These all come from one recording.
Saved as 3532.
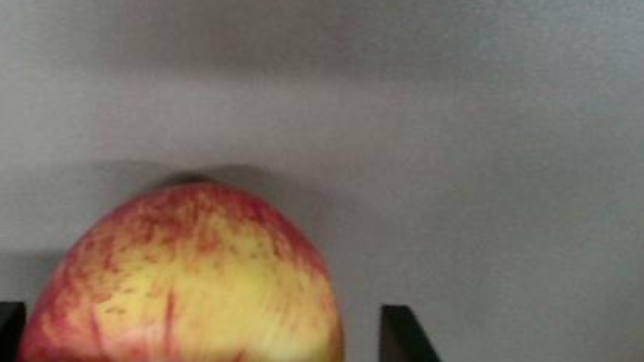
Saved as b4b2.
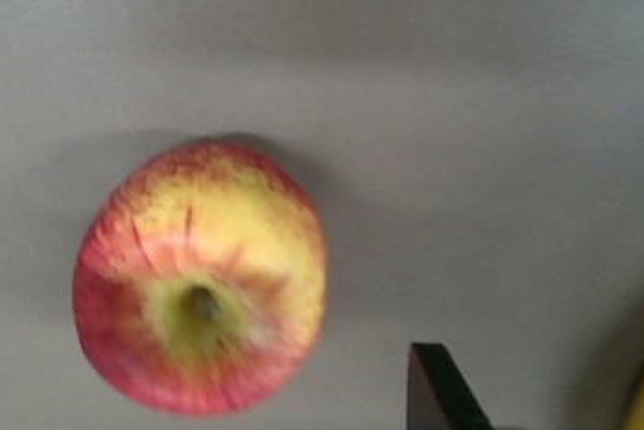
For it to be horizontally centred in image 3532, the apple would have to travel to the right.
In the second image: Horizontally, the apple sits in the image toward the left.
